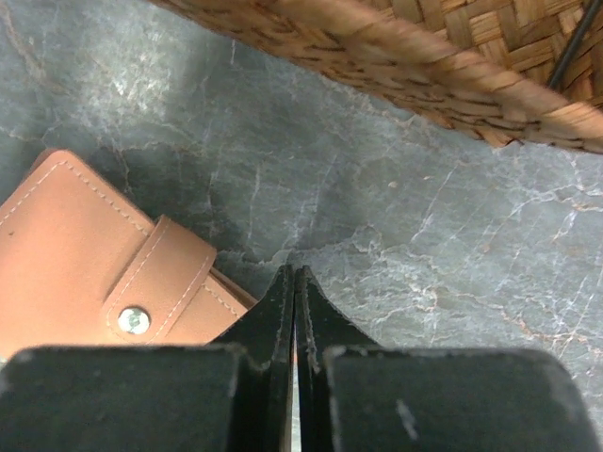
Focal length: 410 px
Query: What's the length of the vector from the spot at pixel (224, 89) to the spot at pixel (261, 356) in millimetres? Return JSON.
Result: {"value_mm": 91}
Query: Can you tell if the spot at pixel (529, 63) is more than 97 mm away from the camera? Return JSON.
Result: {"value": true}
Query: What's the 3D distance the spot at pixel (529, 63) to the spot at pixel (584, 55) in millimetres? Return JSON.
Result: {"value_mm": 15}
